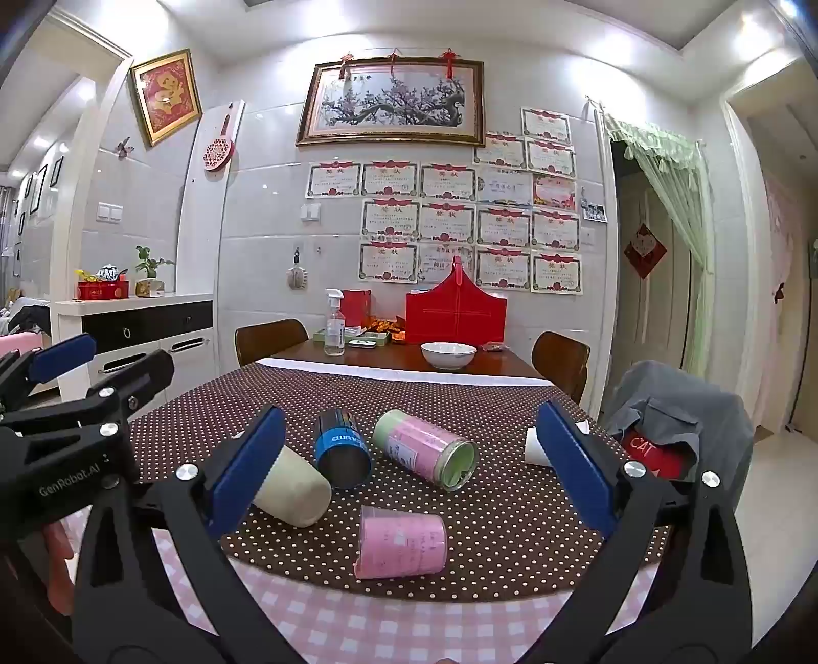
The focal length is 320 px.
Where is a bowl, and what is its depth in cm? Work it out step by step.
Location: (444, 356)
Edge pixels: (424, 356), (474, 356)
Apparent span = 474 − 424 = 50 px
Physical span ≈ 14.8 cm
Distance = focal length × physical span / apparent span = 320 × 14.8 / 50 = 94.7 cm
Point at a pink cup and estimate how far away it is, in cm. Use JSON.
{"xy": [396, 543], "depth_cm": 19.4}
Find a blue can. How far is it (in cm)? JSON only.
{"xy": [342, 455], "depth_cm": 33.1}
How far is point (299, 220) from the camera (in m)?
1.50
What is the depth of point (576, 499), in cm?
7.4
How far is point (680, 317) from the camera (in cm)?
158.4
